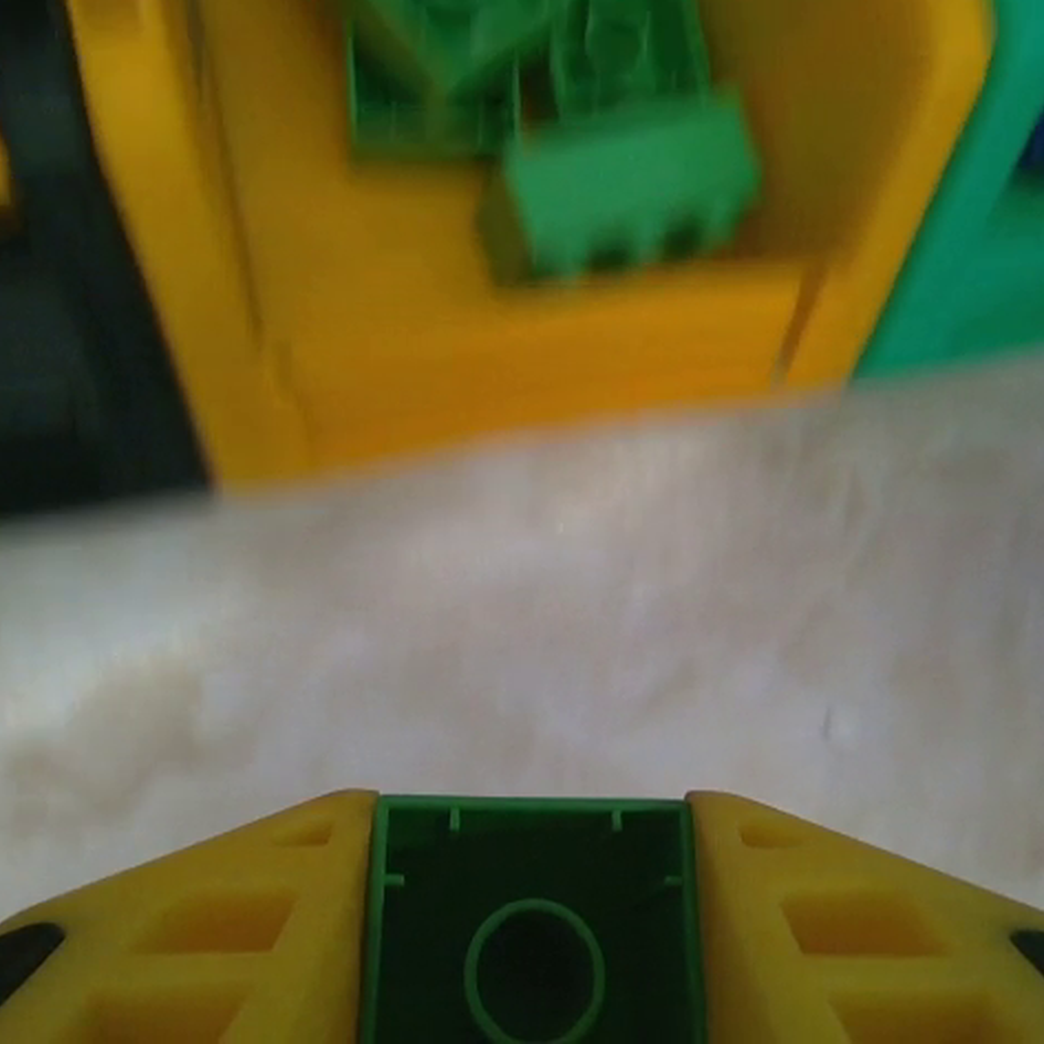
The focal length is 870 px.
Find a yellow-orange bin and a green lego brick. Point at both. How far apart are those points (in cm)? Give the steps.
Yellow-orange bin: pixel (861, 89), depth: about 13.8 cm
Green lego brick: pixel (528, 921), depth: about 8.2 cm
Offset in the image plane: about 12.0 cm
Depth offset = 13.8 - 8.2 = 5.6 cm
Total distance = sqrt(offset in the image plane^2 + depth offset^2) = sqrt(12.0^2 + 5.6^2) = 13.2 cm
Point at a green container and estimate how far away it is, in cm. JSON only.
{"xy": [1018, 261], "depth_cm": 16.3}
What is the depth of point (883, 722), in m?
0.21
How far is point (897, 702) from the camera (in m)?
0.21
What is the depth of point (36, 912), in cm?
6.6
